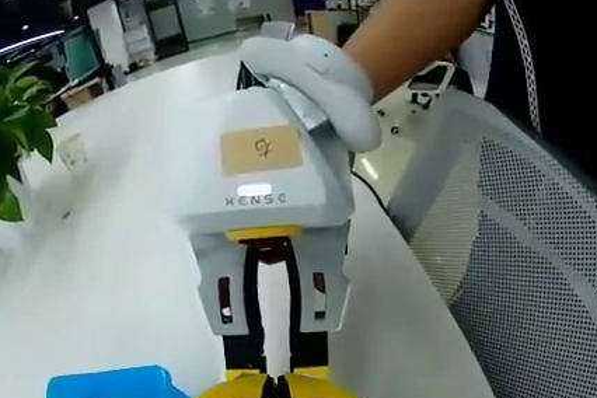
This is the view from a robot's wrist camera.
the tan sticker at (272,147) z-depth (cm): 8.9
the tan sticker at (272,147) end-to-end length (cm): 2.5
